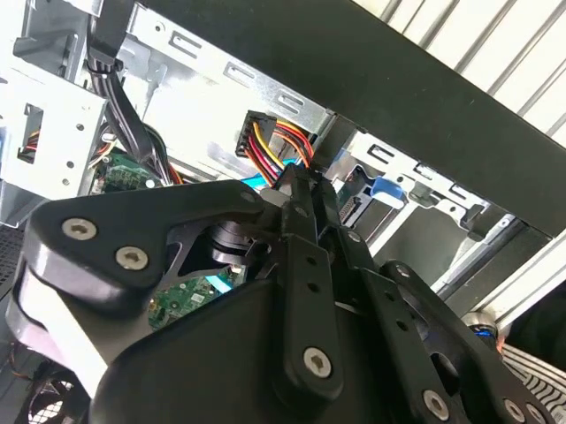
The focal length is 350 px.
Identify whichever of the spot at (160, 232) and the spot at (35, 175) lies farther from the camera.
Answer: the spot at (35, 175)
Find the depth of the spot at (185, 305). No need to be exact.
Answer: 0.41 m
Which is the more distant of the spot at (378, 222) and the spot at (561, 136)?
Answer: the spot at (561, 136)
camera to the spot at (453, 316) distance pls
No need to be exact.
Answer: 0.11 m
